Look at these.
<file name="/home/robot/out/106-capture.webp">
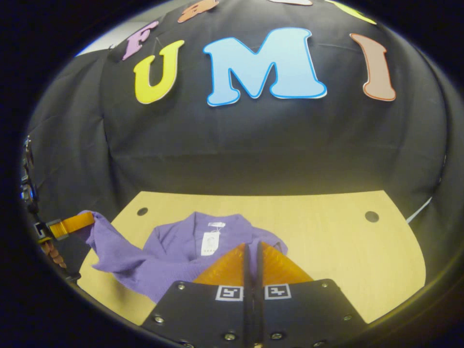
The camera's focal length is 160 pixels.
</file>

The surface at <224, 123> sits 46.0 cm from the camera.
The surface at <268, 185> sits 52.0 cm from the camera.
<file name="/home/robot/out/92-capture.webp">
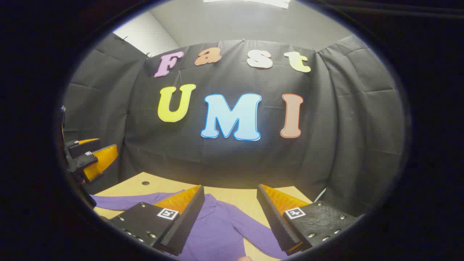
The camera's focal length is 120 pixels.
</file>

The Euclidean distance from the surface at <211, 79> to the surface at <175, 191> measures 80.8 cm.
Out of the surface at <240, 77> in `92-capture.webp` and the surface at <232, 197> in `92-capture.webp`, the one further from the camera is the surface at <240, 77> in `92-capture.webp`.
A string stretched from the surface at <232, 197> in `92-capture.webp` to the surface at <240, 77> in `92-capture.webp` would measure 80.9 cm.
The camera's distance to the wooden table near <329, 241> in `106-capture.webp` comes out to 29.9 cm.
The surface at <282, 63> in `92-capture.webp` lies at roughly 65.1 cm from the camera.
